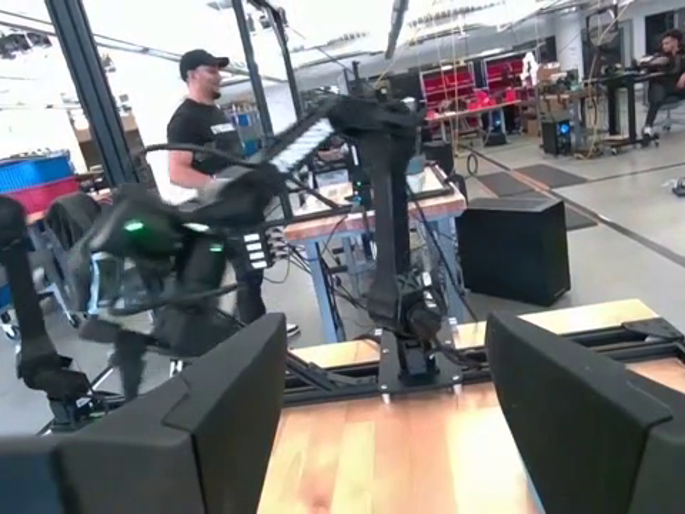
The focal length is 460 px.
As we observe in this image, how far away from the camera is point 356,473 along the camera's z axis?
56.3 centimetres

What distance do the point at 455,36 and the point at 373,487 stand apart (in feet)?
17.30

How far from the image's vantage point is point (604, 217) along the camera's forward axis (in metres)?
3.62

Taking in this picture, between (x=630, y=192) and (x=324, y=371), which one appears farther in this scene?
(x=630, y=192)

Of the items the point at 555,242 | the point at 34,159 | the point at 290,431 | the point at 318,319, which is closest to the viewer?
the point at 290,431

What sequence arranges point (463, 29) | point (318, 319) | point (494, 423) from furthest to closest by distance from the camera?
point (463, 29) → point (318, 319) → point (494, 423)

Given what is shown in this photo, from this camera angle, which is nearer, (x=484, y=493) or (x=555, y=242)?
(x=484, y=493)

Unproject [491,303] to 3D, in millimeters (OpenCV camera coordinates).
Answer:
(840, 260, 2570)

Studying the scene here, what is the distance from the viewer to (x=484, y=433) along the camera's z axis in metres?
0.58

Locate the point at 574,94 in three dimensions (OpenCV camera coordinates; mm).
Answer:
(2645, -1848, 5129)

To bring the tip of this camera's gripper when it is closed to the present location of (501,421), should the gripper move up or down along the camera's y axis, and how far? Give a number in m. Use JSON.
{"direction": "down", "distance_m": 0.196}

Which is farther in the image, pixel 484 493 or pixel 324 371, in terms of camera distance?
pixel 324 371

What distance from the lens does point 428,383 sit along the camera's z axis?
2.196 ft

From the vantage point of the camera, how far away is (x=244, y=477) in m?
0.08

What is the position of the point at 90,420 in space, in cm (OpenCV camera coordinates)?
(-43.5, 28.2, 79.6)

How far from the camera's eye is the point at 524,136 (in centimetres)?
579.9

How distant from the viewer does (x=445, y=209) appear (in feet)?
5.99

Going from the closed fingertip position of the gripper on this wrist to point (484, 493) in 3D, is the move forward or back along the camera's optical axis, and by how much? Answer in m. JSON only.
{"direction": "forward", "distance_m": 0.386}

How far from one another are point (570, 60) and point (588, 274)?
3544 millimetres

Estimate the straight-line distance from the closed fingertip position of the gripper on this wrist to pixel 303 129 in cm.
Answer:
47.0

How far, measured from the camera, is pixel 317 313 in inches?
111.33

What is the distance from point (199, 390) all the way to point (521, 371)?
0.203 feet

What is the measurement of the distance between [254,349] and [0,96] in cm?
558.0

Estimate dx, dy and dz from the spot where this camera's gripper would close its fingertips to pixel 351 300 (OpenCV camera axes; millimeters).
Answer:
(37, 208, 2291)

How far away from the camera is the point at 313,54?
463.1cm

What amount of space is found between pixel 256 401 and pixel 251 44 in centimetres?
212.7

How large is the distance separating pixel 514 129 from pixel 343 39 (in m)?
2.51
